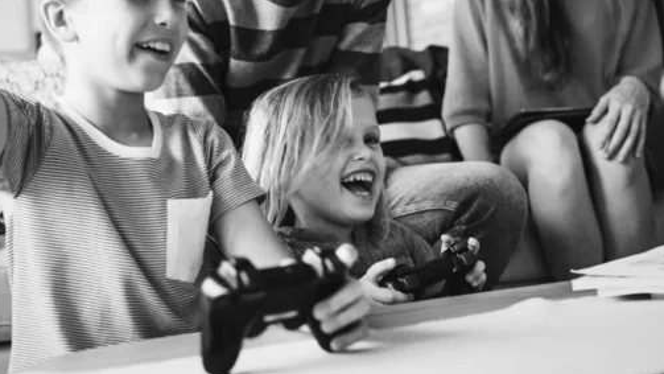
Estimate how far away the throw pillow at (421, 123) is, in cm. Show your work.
Edges: (403, 73), (436, 163)
Real span ≈ 22.6 cm
Apparent span = √((436 - 403)² + (163 - 73)²) = 96 px
Focal length ≈ 890 px
Depth = focal length · real span / apparent span = 890 · 22.6 / 96 = 209.5 cm
